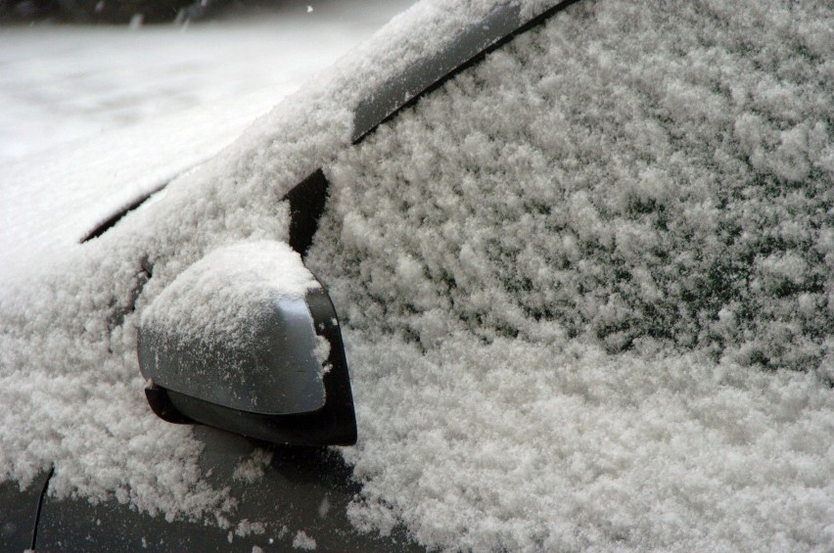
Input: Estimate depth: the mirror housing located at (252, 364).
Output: 719 millimeters
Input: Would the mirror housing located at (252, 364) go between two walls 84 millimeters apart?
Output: no
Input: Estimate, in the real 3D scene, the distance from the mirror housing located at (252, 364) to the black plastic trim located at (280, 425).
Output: 65 millimeters
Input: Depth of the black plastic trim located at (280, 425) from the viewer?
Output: 751 millimeters
